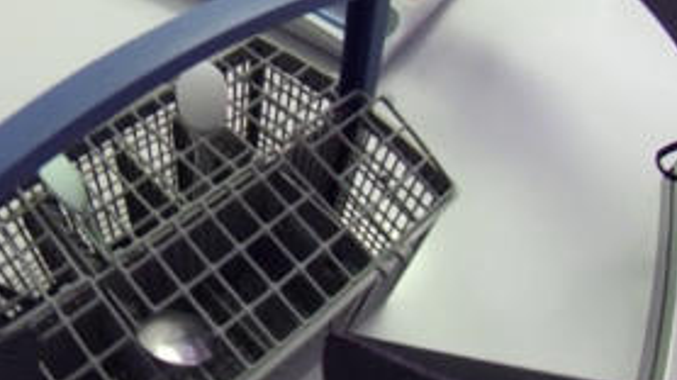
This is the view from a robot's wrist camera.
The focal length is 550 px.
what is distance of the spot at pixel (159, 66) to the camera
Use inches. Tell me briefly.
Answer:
The spot at pixel (159, 66) is at a depth of 5.9 in.
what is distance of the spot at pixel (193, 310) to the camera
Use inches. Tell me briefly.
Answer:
The spot at pixel (193, 310) is at a depth of 8.2 in.
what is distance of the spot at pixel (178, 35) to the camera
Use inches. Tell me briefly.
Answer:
The spot at pixel (178, 35) is at a depth of 6.2 in.
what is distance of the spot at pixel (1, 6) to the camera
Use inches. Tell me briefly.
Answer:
The spot at pixel (1, 6) is at a depth of 18.8 in.
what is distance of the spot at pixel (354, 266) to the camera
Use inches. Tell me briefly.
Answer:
The spot at pixel (354, 266) is at a depth of 9.7 in.
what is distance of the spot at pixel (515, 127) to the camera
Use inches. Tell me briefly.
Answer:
The spot at pixel (515, 127) is at a depth of 19.3 in.
